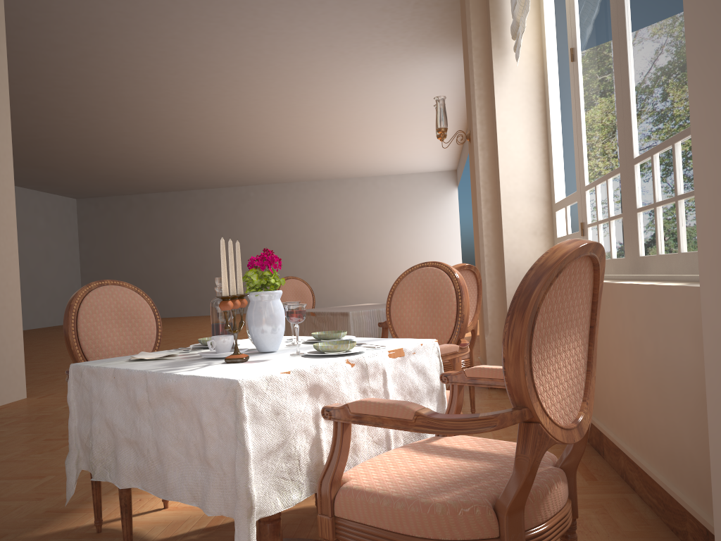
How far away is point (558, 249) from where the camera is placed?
1184mm

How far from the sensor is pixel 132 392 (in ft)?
5.24

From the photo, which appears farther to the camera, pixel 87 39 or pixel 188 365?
pixel 87 39

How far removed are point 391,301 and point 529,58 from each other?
8.71 ft

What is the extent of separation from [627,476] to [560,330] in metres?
1.52

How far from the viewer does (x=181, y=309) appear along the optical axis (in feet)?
65.3

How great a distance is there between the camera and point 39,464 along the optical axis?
129 inches

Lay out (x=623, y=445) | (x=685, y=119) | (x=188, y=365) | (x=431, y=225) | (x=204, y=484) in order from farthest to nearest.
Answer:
(x=431, y=225) > (x=623, y=445) > (x=685, y=119) > (x=188, y=365) > (x=204, y=484)

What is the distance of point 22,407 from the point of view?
5.03m

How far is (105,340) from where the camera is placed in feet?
7.78

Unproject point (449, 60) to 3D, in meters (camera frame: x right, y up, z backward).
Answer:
(1.31, 3.19, -9.18)

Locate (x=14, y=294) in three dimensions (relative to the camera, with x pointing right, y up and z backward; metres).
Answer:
(-3.01, -0.14, -5.43)

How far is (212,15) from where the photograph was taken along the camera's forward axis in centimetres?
719

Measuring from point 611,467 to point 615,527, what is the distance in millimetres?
665

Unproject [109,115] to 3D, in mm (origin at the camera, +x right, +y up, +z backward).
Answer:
(-4422, 2857, -11000)

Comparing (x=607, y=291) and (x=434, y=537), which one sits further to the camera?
(x=607, y=291)

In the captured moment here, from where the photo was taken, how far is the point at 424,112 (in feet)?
39.4

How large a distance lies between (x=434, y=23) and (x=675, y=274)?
20.9 ft

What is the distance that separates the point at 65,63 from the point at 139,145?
5.00 m

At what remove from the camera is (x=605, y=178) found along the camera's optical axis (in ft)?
10.0

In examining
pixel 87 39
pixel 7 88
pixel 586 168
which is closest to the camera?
pixel 586 168

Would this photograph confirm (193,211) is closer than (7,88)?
No

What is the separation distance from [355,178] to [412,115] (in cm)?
713
